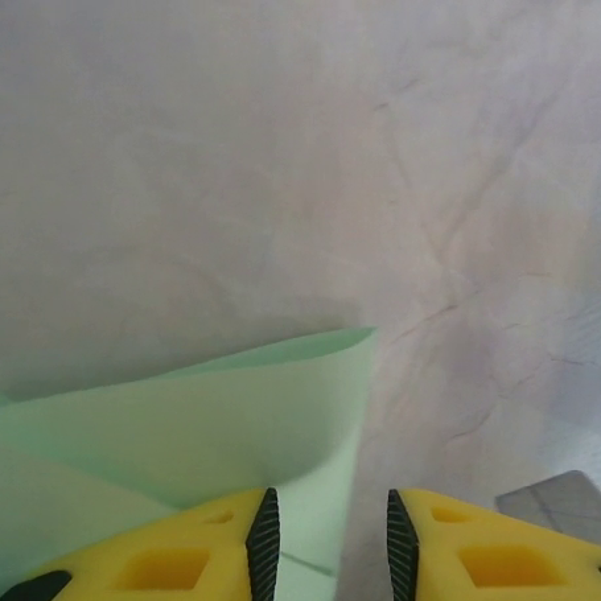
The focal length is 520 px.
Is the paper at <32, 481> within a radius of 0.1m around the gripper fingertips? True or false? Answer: True.
